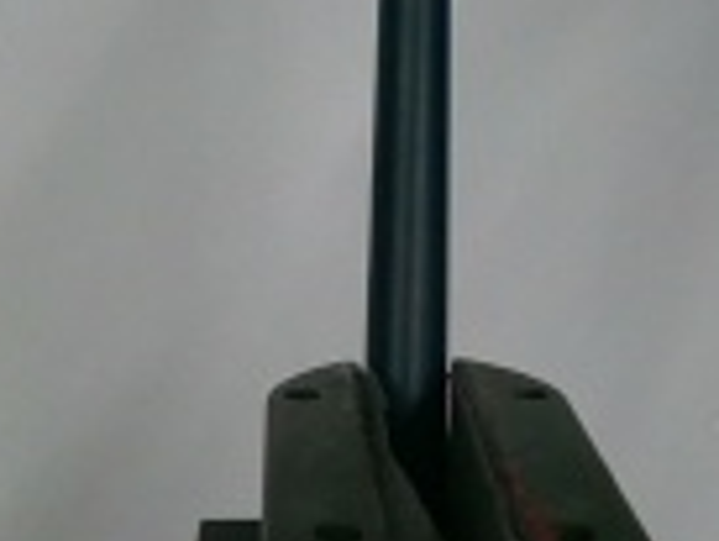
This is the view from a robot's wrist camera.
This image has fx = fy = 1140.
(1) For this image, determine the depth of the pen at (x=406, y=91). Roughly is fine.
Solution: approximately 4 inches
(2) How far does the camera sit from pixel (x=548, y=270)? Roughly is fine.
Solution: approximately 7 inches
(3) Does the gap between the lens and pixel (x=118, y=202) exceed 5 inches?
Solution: yes
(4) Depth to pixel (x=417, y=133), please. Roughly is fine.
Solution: approximately 4 inches
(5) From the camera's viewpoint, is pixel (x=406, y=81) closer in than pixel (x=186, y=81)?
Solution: yes
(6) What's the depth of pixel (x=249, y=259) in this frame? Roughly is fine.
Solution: approximately 7 inches
